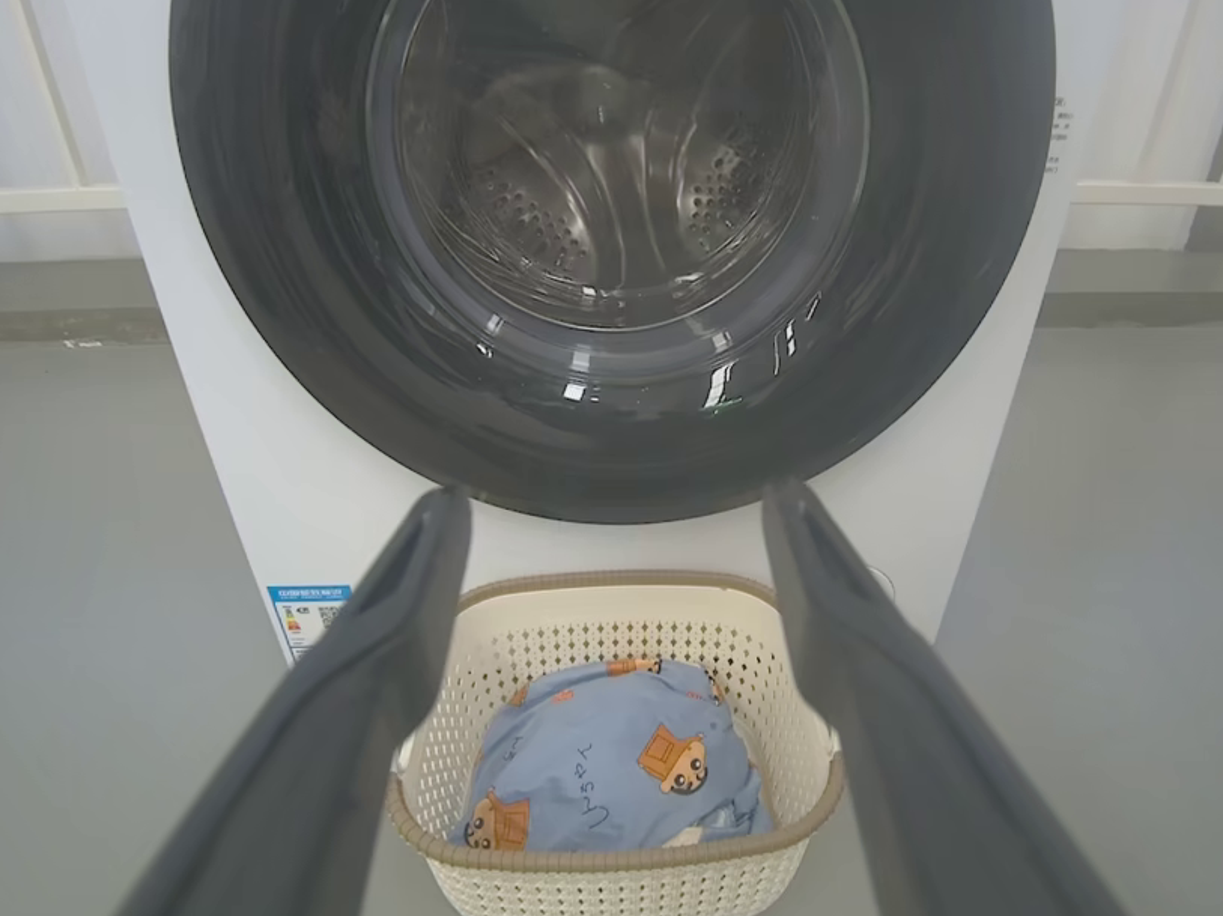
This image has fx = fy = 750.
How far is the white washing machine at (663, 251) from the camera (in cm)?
46.6
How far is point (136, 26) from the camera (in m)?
0.386
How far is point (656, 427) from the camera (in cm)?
48.8
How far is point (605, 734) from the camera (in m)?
0.518
